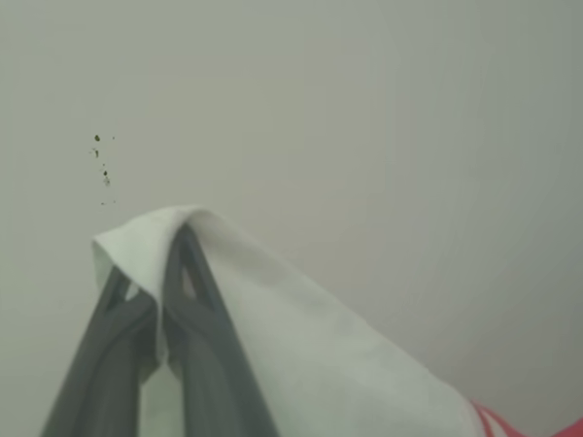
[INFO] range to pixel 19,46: 34.6 cm
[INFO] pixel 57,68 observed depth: 36.7 cm
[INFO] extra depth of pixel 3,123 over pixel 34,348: 5.2 cm
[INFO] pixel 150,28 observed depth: 41.3 cm
